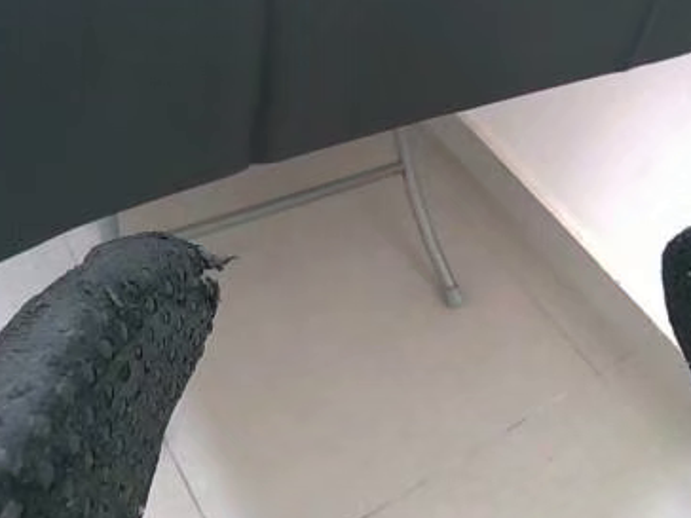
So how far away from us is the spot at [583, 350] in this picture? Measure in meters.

1.045 m

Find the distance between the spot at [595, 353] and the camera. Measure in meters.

1.045 m

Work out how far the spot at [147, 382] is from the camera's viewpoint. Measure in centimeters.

8.1 cm

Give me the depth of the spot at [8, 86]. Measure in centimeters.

28.2 cm

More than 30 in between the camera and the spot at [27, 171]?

Nope

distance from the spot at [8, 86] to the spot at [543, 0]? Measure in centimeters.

26.1 cm

